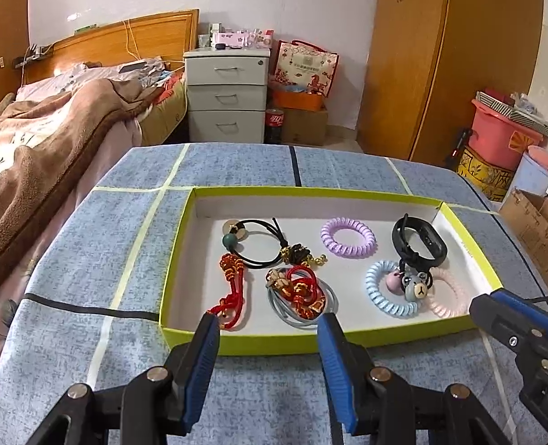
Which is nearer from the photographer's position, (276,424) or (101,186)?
(276,424)

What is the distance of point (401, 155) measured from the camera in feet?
3.597

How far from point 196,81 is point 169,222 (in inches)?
45.00

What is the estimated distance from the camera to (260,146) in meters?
0.401

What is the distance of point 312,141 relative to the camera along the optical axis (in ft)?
5.398

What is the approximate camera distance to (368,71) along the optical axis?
58.03 inches

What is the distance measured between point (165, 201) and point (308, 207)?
0.496 feet

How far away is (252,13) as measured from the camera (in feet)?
4.318

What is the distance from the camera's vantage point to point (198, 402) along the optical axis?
69 mm

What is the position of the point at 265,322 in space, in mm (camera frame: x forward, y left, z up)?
(184, 6, -69)

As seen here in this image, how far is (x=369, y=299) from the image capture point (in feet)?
0.674

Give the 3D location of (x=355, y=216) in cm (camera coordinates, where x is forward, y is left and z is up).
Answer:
(28.2, -8.5, 0.7)

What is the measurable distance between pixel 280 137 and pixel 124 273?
1499mm

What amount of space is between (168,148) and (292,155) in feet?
0.597

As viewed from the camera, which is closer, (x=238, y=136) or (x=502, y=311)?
(x=502, y=311)

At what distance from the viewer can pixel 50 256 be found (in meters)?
0.204

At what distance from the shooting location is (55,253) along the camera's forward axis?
208mm

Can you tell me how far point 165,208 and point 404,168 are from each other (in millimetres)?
347

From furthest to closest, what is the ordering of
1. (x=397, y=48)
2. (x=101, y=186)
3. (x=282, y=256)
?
(x=397, y=48), (x=101, y=186), (x=282, y=256)

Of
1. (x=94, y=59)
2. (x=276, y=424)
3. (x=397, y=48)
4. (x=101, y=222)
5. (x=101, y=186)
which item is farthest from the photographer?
(x=94, y=59)

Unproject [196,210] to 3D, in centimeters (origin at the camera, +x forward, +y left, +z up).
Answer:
(26.0, 7.5, 1.3)

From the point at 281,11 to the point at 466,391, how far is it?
181.6 cm
